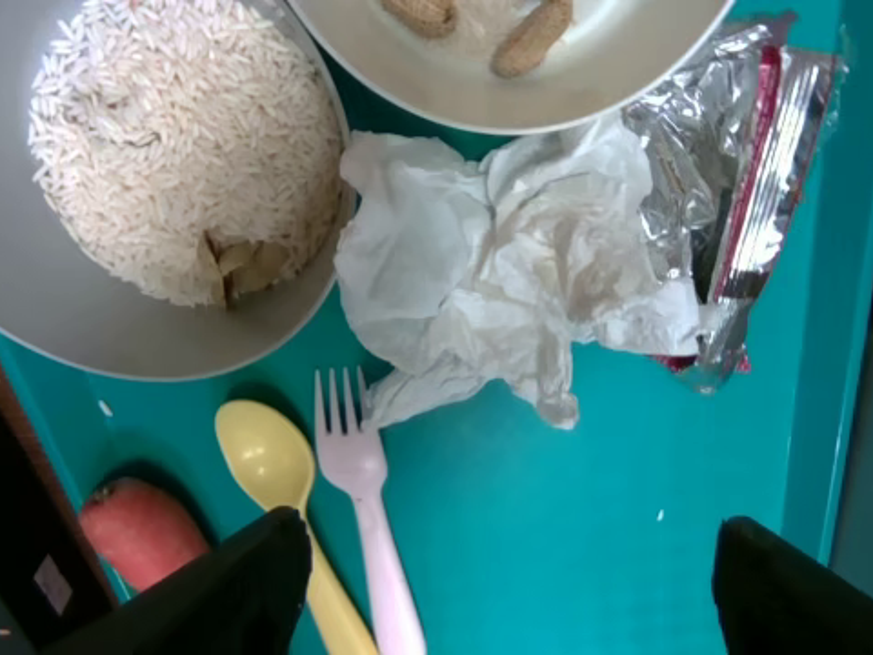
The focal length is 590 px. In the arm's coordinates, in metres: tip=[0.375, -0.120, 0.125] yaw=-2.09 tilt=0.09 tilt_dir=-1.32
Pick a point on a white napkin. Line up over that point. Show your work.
White napkin: at (493, 264)
Going straight down, the gripper lands at: (489, 315)
Offset right in the image ≈ 0.002 m
Offset up in the image ≈ 0.017 m
Image right, in the arm's axes = (cos(yaw), sin(yaw)) = (cos(-2.09), sin(-2.09)) = (-0.496, -0.868)
Image up, in the arm's axes = (-sin(yaw), cos(yaw)) = (0.868, -0.496)
Move = offset right × image right + offset up × image up = 0.002 × (-0.496, -0.868) + 0.017 × (0.868, -0.496) = (0.014, -0.010) m
Goal = tip + move = (0.375, -0.120) + (0.014, -0.010) = (0.389, -0.130) m
Length of the move = √(0.014² + (-0.010)²) = 0.017 m
Lined up before the move (within 0.02 m)? 0.017 < 0.02, so yes
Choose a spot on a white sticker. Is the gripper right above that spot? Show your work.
White sticker: at (51, 583)
Going straight down, the gripper lands at: (489, 315)
Offset right in the image ≈ -0.173 m
Offset up in the image ≈ -0.115 m
Image right, in the arm's axes = (cos(yaw), sin(yaw)) = (cos(-2.09), sin(-2.09)) = (-0.496, -0.868)
Image up, in the arm's axes = (-sin(yaw), cos(yaw)) = (0.868, -0.496)
Move = offset right × image right + offset up × image up = -0.173 × (-0.496, -0.868) + (-0.115) × (0.868, -0.496) = (-0.014, 0.207) m
Goal = tip + move = (0.375, -0.120) + (-0.014, 0.207) = (0.361, 0.087) m
Length of the move = √((-0.014)² + 0.207²) = 0.207 m
Lined up (within 0.02 m)? 0.207 ≥ 0.02, so no
